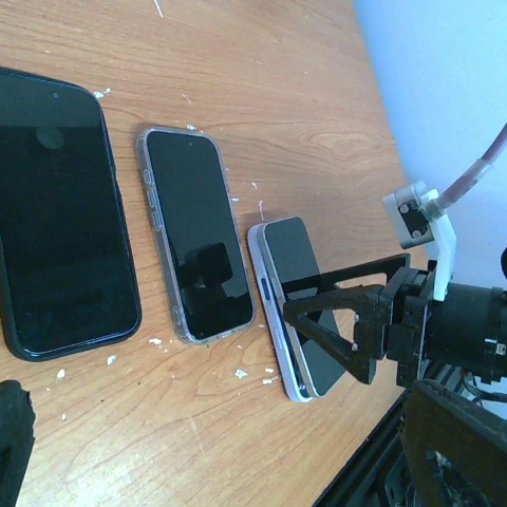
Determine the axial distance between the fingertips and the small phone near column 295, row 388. About 187 mm.
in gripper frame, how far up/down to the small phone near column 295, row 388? Shift 166 mm down.
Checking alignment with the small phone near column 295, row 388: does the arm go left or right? The answer is right.
